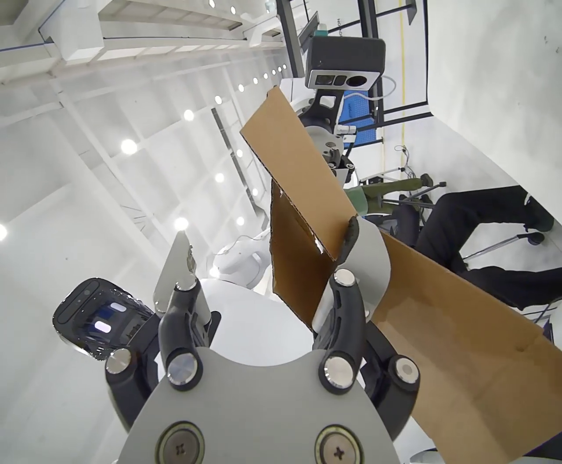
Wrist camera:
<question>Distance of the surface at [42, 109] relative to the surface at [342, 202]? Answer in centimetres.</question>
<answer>Around 406.7cm, point to point.</answer>
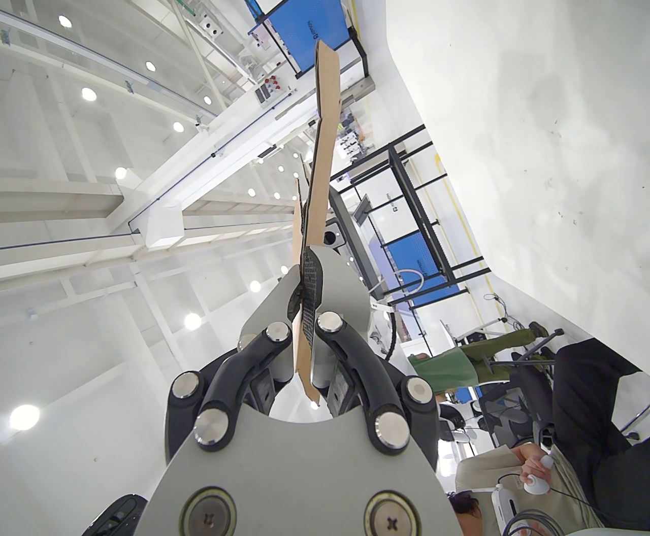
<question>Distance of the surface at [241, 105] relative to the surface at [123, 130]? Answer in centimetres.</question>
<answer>Around 190.0cm, point to point.</answer>
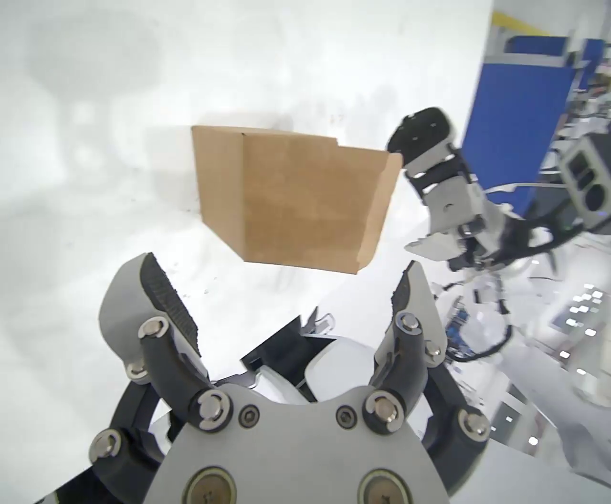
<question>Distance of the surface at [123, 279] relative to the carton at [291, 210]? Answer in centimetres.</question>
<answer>Around 9.0cm, point to point.</answer>
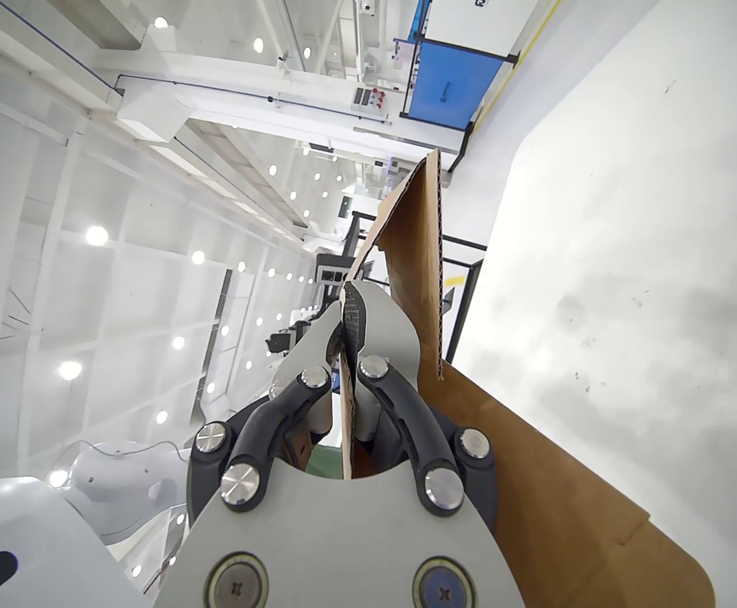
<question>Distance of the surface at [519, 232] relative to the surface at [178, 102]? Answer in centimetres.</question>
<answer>Around 408.5cm, point to point.</answer>
